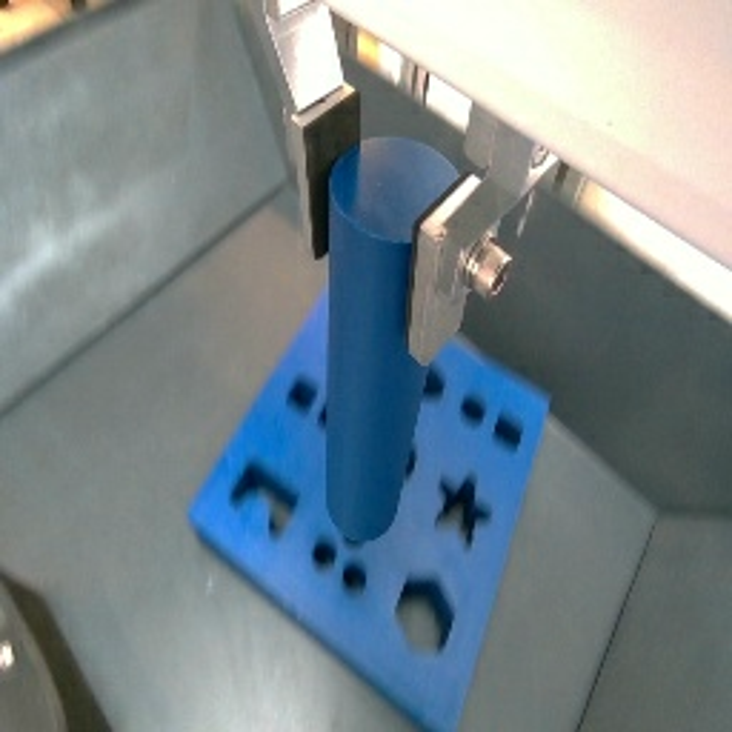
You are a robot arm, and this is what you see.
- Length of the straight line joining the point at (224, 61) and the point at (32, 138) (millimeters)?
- 222 mm
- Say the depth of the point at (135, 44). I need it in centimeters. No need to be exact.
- 50 cm
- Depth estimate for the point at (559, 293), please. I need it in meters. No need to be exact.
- 0.40 m
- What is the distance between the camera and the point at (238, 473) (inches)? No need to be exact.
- 14 in
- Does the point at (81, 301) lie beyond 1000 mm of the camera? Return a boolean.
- false
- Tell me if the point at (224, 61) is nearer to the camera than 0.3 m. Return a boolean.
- false
